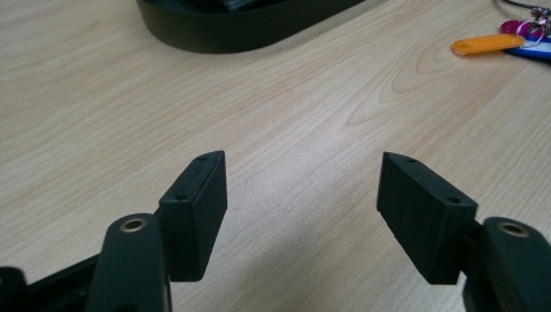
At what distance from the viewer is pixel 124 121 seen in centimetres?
17.6

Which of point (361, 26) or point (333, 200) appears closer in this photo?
point (333, 200)

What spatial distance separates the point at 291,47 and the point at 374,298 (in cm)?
18.0

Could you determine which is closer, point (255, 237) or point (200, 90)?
point (255, 237)

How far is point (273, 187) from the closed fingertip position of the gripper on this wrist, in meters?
0.038

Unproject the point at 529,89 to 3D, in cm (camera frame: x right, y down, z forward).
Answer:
(17.1, -4.5, 18.8)

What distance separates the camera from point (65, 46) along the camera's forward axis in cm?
22.2

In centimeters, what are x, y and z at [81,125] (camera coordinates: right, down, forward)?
(-12.1, -1.9, 17.4)

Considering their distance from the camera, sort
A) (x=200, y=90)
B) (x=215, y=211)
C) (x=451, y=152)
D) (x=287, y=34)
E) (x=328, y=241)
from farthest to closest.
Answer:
(x=287, y=34)
(x=200, y=90)
(x=451, y=152)
(x=328, y=241)
(x=215, y=211)

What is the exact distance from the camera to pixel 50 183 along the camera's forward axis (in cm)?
15.0

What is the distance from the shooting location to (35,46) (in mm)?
223

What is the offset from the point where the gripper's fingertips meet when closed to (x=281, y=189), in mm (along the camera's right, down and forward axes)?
(-7, 10, 35)

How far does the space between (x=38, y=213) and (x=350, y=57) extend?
0.707ft

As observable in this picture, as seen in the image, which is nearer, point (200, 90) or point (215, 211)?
point (215, 211)

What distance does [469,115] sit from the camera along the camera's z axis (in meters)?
0.177

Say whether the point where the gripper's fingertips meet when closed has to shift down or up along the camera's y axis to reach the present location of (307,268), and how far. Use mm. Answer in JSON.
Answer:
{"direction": "down", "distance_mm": 42}

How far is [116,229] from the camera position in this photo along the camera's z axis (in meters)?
0.065

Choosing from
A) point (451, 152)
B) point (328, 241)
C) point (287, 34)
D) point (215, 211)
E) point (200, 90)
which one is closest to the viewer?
point (215, 211)

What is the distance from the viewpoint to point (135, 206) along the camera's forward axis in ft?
0.470

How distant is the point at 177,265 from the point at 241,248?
6.0 centimetres

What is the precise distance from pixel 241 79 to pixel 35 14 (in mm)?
209

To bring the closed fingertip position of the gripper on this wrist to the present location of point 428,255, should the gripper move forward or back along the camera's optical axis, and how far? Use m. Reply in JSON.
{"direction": "back", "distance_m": 0.040}

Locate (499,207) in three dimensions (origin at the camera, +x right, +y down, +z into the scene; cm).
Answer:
(11.3, 2.6, 14.1)

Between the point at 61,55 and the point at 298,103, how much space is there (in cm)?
18.8

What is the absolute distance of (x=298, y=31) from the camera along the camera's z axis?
228 mm

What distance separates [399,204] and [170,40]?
0.203m

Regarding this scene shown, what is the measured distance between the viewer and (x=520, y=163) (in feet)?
0.510
